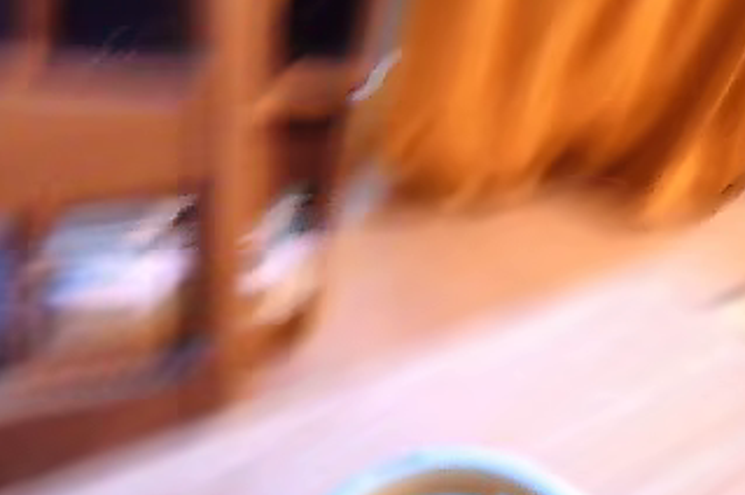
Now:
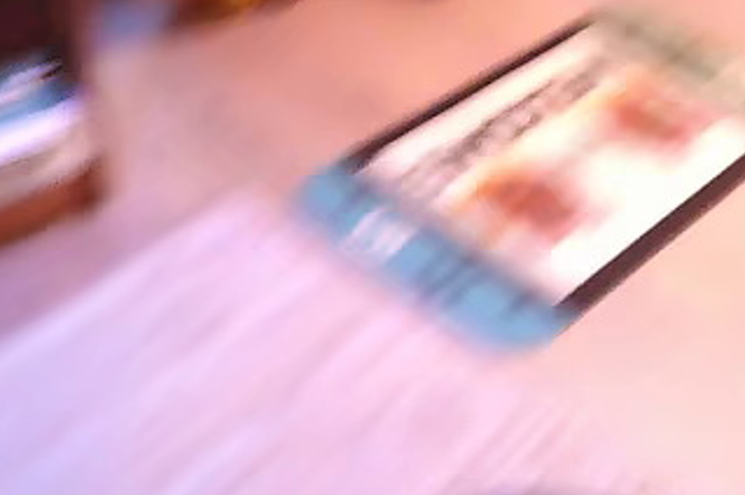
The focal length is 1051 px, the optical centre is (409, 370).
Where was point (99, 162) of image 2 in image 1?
[316, 299]
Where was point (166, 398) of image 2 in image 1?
[666, 394]
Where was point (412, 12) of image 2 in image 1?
[603, 238]
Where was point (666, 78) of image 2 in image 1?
out of view
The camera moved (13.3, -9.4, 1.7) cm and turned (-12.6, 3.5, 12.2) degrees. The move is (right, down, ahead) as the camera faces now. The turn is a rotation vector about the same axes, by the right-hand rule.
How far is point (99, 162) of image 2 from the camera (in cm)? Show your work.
In image 1: (316, 299)
Lens distortion: small
With the camera's turn undone = (316, 299) rotated by (12.6, -3.5, -12.2) degrees = (207, 89)
Parallax in x = 207 − 99 = 108 px
Pixels from centre = 207 − 409 = -202 px
Depth = (focal length × move right − pixels from centre × move ahead) ÷ parallax = (1051 × 13.3 − (-202) × 1.7) ÷ 108 = (13978.3 − (-343.4)) ÷ 108 = 14321.7 ÷ 108 = 132.6 cm
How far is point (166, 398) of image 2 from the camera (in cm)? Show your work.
In image 1: (666, 394)
Lens distortion: small
With the camera's turn undone = (666, 394) rotated by (12.6, -3.5, -12.2) degrees = (579, 114)
Parallax in x = 579 − 166 = 413 px
Pixels from centre = 579 − 409 = 170 px
Depth = (focal length × move right − pixels from centre × move ahead) ÷ parallax = (1051 × 13.3 − 170 × 1.7) ÷ 413 = (13978.3 − 289) ÷ 413 = 13689.3 ÷ 413 = 33.1 cm
